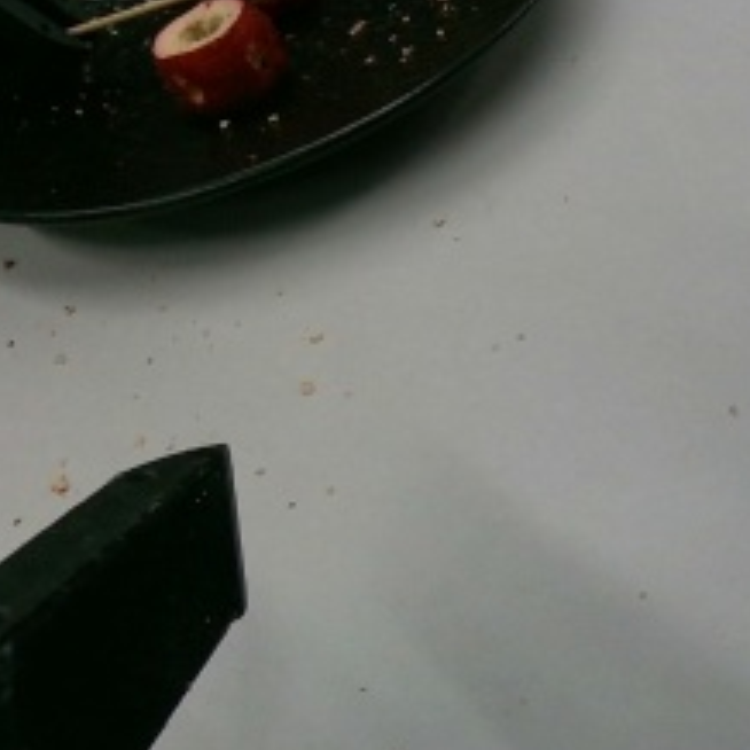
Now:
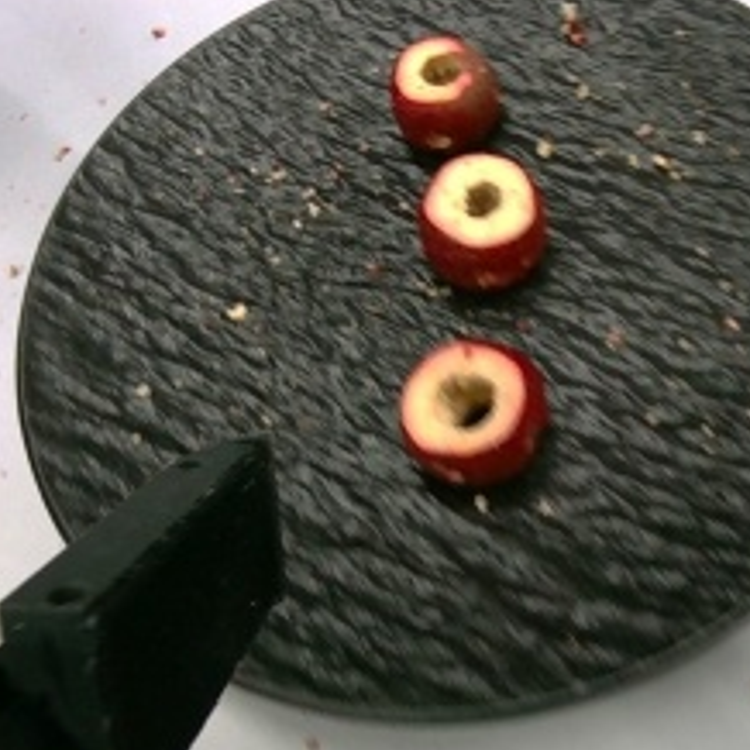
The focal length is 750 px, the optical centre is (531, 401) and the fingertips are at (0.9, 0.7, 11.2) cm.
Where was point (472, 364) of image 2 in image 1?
[211, 10]
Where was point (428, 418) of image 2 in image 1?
[172, 45]
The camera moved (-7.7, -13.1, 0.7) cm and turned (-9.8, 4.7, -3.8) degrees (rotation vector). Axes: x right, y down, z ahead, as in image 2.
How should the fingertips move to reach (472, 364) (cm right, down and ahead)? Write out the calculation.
Match in image 1: (211, 10)
Lens distortion: small
Corrected for the turn = (211, 10) rotated by (9.8, -4.7, 3.8) degrees = (127, -220)
Shift in y = -220 - 364 = -584 px
Pixels from centre = -220 - 401 = -621 px
Depth = (focal length * move down - pixels from centre * move ahead) / shift = (750 * (-13.1) - (-621) * 0.7) / (-584) = (-9825 - (-434.7)) / (-584) = -9390.3 / (-584) = 16.1 cm
Right of the camera = (x - centre x) * depth / focal length = (472 - 531) * 16.1 / 750 = -1.3 cm
Down from the camera = (y - centre y) * depth / focal length = (364 - 401) * 16.1 / 750 = -0.8 cm
Offset = (right, down, depth) - fingertips = (-1.3, -0.8, 16.1) - (0.9, 0.7, 11.2) = (-2.2, -1.5, 4.9) cm
Between the fingers? no
